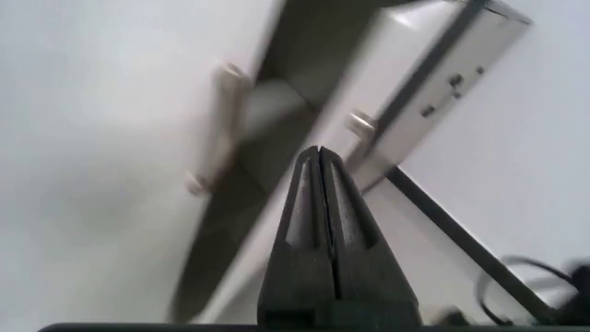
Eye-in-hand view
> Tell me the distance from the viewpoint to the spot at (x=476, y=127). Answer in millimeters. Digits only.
1010
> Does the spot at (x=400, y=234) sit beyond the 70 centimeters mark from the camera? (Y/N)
Y
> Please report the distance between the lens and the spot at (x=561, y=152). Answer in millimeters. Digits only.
909
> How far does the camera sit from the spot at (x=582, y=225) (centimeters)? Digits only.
94
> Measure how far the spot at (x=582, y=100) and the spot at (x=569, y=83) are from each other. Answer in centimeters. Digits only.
6
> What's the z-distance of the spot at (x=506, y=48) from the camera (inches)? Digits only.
34
